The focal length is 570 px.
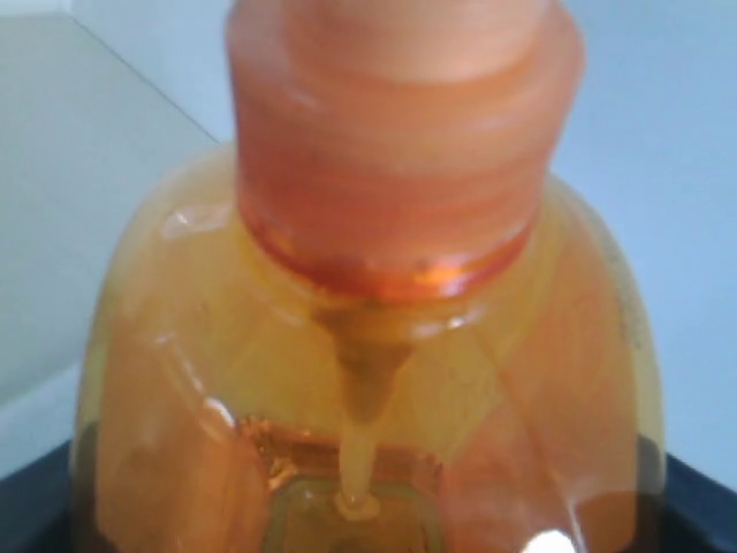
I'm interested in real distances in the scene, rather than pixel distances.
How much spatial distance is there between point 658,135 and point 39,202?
0.54m

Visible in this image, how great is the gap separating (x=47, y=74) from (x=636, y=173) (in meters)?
0.71

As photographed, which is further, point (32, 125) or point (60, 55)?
point (60, 55)

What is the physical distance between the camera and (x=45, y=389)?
419mm

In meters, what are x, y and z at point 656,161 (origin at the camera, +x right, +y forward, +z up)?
(0.191, 0.379, 0.063)

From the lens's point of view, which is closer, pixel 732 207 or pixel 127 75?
pixel 732 207

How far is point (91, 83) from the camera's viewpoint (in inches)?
29.74

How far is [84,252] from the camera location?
0.53m

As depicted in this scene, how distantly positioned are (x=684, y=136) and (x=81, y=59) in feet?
2.51

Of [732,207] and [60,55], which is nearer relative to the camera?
[732,207]

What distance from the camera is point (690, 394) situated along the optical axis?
0.43 m

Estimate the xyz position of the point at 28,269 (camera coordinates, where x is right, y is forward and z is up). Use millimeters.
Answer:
(-294, 496, -10)

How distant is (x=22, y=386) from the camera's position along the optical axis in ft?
1.36

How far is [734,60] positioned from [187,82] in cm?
60.8

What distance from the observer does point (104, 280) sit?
0.51 m

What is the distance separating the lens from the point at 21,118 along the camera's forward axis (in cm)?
65.4

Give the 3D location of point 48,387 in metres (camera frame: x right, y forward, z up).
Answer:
(-0.234, 0.421, -0.095)

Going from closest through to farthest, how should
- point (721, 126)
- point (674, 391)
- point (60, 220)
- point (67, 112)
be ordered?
point (721, 126)
point (674, 391)
point (60, 220)
point (67, 112)

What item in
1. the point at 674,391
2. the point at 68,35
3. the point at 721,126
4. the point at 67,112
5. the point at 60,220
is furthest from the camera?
the point at 68,35

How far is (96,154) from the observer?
64.3 cm

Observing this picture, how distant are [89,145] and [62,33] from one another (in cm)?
30.1

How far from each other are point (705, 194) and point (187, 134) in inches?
23.17

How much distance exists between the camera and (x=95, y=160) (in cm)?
63.4
